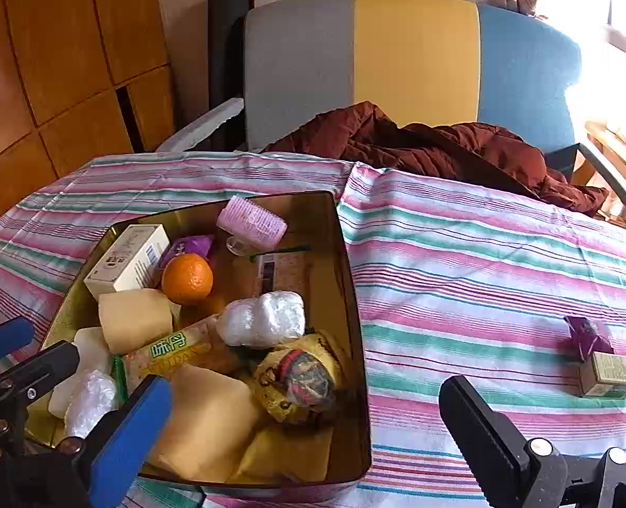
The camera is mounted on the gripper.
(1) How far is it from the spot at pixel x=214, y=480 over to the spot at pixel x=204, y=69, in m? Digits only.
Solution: 1.492
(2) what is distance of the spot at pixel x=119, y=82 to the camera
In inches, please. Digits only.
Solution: 38.0
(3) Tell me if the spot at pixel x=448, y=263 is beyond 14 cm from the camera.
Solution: Yep
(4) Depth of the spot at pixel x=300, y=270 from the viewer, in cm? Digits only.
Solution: 29.5
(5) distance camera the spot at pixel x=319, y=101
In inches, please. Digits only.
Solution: 37.2
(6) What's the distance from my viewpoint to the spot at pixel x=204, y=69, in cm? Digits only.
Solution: 121.0
